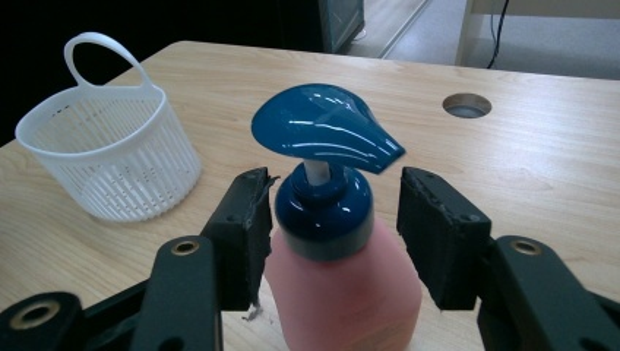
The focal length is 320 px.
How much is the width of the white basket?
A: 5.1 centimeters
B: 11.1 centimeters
B: 11.1 centimeters
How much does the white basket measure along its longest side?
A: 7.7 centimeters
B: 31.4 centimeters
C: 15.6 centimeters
C: 15.6 centimeters
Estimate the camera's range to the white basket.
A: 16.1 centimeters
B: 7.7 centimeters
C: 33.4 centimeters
C: 33.4 centimeters
